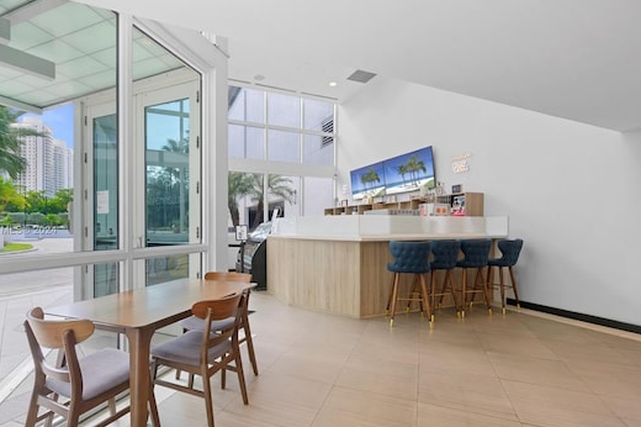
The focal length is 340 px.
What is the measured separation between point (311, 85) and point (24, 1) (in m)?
7.81

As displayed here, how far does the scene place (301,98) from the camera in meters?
10.4

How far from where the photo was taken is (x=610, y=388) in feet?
9.14

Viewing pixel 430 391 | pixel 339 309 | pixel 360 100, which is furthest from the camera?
pixel 360 100

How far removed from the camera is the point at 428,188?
23.8 feet

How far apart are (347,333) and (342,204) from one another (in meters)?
6.02

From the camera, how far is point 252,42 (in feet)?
23.4

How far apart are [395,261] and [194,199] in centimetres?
259

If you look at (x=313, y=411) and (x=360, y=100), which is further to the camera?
(x=360, y=100)

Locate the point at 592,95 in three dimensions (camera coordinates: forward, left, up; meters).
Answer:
(3.15, -2.29, 0.99)

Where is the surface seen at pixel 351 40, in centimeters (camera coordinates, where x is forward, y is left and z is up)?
(218, -18, 106)

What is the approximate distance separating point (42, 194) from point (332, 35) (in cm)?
217

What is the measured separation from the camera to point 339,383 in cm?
269

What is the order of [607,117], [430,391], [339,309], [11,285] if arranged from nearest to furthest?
[11,285]
[430,391]
[607,117]
[339,309]

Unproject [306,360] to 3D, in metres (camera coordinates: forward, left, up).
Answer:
(3.13, 0.14, -1.39)

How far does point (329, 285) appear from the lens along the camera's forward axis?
194 inches

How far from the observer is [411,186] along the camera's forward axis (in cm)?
784

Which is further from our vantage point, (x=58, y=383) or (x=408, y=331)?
(x=408, y=331)

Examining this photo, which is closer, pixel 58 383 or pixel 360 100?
pixel 58 383

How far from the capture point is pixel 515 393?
264 centimetres

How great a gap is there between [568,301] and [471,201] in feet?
6.61

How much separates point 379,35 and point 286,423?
8.07 ft

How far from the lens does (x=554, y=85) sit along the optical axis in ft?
9.56
